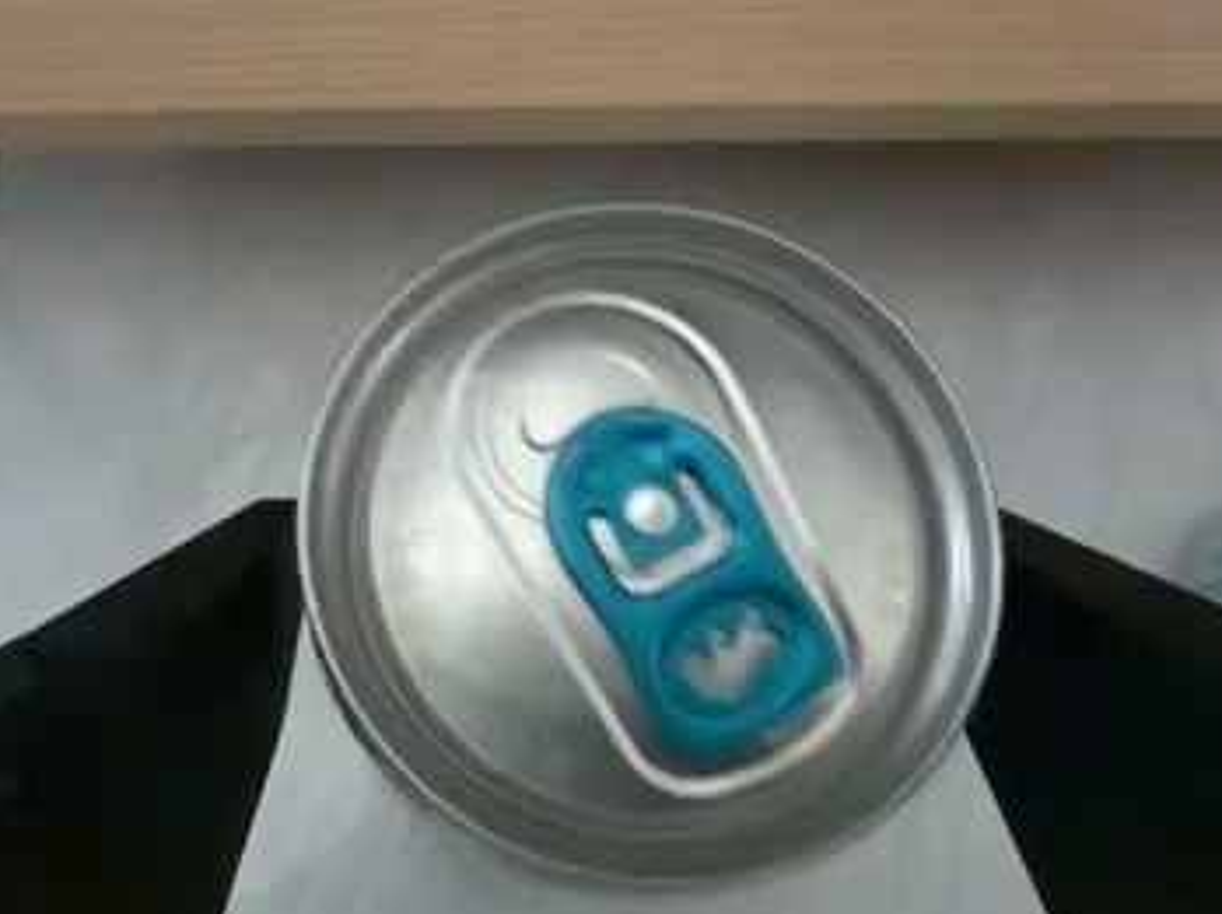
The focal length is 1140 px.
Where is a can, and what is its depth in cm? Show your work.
Location: (653, 516)
Edges: (299, 546), (996, 546)
Span in the image = 996 - 299 = 697 px
Actual span ~ 5.1 cm
Distance from the camera = focal length * actual span / span in the image = 1140 * 5.1 / 697 = 8.3 cm
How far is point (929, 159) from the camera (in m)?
0.267
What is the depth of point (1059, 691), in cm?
8.4
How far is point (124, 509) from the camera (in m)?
0.221
